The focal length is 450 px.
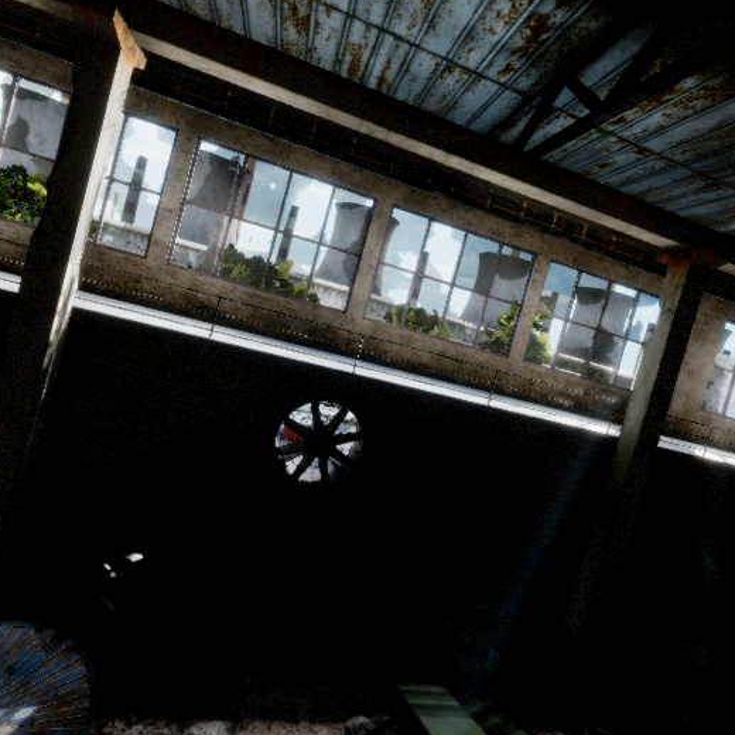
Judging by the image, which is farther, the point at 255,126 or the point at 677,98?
the point at 255,126

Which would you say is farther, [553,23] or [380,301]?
[380,301]

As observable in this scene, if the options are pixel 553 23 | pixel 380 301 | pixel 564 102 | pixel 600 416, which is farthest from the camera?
pixel 380 301

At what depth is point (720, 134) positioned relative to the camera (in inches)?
278

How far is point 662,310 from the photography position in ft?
26.9

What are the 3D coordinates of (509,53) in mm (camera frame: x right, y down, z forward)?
(2228, -4928, 6642)

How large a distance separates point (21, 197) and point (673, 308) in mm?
28270

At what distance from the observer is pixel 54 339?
6.41m

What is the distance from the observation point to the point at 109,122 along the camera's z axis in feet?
20.1

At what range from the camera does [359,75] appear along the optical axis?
8.51 m

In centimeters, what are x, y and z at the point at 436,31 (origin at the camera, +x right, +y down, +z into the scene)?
(108, -523, 667)

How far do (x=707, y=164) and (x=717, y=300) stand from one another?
16.7 ft

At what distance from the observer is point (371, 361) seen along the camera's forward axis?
10.2m

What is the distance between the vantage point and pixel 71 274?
6331 mm

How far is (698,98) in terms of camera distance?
637cm

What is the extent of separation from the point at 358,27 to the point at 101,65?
3.89m

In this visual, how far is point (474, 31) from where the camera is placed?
642 cm

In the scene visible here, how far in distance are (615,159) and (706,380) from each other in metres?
7.03

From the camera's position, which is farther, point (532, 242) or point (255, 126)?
point (532, 242)

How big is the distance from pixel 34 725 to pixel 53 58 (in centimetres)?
1001

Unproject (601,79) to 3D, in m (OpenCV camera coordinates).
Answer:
(3.68, -4.54, 6.61)

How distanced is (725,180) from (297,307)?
9072mm

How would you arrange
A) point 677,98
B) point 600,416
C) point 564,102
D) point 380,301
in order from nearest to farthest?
1. point 677,98
2. point 564,102
3. point 600,416
4. point 380,301
